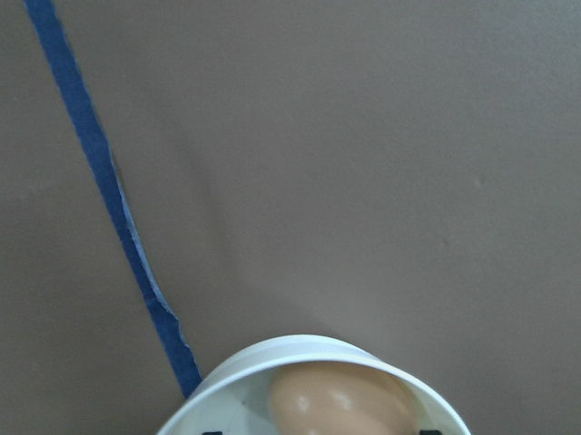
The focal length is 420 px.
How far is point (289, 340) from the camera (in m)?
0.170
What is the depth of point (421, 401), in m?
0.168
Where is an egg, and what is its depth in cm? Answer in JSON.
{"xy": [320, 398], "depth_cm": 14.4}
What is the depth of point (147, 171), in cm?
16.4
